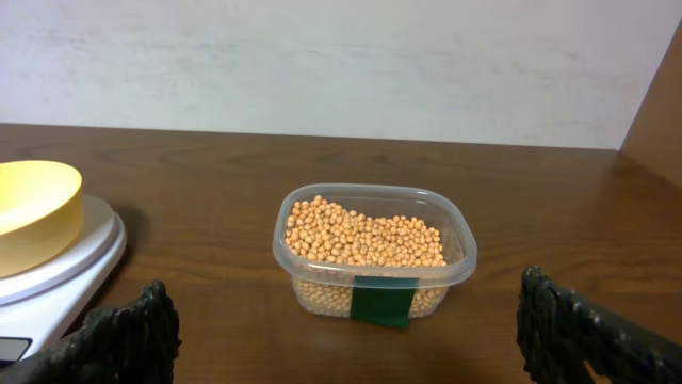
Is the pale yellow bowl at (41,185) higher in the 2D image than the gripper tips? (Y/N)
Y.
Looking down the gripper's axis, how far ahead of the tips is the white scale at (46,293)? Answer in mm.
The white scale at (46,293) is 136 millimetres ahead.
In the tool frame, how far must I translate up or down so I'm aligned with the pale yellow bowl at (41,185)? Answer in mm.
Go 54 millimetres down.
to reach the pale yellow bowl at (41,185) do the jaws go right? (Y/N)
N.
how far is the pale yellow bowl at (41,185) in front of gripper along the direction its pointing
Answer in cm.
About 21.2 centimetres.
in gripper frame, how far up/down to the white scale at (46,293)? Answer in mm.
Move the gripper 113 millimetres down.
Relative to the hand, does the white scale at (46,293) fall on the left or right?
It's left for the white scale at (46,293).
